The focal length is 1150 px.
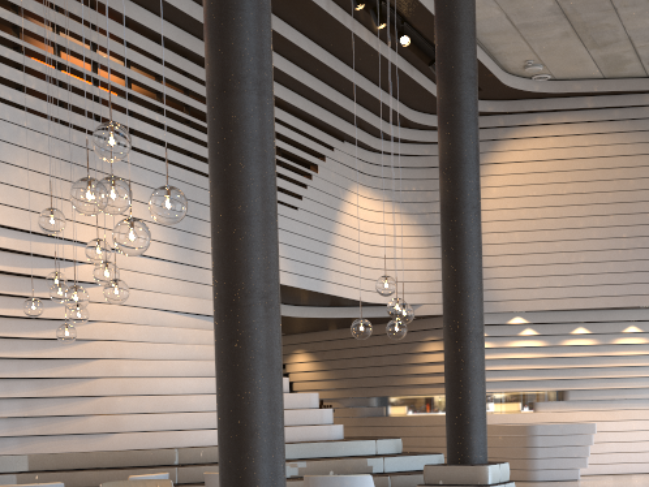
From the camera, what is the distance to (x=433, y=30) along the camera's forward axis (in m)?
15.0

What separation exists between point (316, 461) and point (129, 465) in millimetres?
1886

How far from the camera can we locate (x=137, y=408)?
1128 cm

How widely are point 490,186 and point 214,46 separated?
12432 mm

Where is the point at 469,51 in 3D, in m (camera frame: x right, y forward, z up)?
(1.31, 10.71, 1.69)

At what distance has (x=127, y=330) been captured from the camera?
11.5 metres

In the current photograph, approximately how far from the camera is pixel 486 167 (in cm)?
1854

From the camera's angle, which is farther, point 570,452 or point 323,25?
point 570,452

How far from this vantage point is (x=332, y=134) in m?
17.2

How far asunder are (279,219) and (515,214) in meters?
4.84

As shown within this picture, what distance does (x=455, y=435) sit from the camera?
10.2m

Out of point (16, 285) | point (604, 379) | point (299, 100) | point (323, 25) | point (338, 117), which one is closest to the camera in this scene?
point (16, 285)

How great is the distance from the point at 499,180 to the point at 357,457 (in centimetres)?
778

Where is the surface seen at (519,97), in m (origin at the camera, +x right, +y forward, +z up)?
(2.99, 18.20, 2.21)

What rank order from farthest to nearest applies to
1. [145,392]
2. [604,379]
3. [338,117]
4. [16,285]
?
[604,379]
[338,117]
[145,392]
[16,285]

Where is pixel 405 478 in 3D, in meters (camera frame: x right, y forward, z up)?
(0.83, 11.56, -2.39)

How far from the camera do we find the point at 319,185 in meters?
16.5

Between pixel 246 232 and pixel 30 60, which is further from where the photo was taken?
pixel 30 60

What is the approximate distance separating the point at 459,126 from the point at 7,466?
17.1 feet

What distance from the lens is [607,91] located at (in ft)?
59.1

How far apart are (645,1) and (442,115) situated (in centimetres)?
533

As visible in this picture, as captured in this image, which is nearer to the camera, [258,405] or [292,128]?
[258,405]

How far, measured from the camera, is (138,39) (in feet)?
40.8
